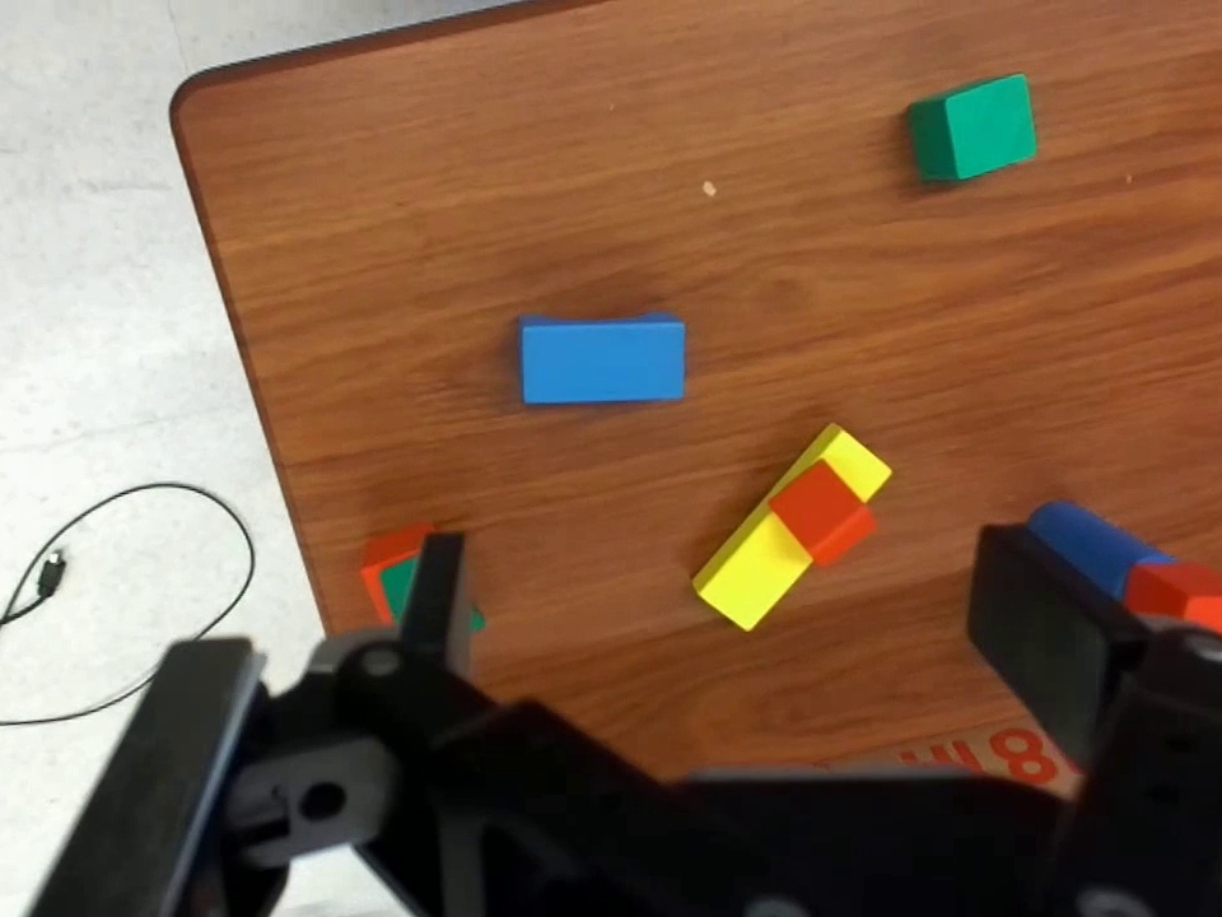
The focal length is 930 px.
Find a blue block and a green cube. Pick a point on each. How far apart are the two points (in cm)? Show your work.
Blue block: at (602, 362), depth: about 36.3 cm
Green cube: at (975, 131), depth: about 34.2 cm
Difference across the image: about 15.9 cm
Depth difference = 36.3 - 34.2 = 2.1 cm
Straight-line distance = sqrt(difference across the image^2 + depth difference^2) = sqrt(15.9^2 + 2.1^2) = 16.0 cm
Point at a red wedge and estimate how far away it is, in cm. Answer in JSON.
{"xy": [820, 510], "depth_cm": 37.8}
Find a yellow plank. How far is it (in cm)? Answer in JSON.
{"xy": [751, 580], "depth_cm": 39.9}
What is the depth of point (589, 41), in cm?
35.2
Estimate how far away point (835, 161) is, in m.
0.370
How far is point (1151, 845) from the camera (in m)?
0.075
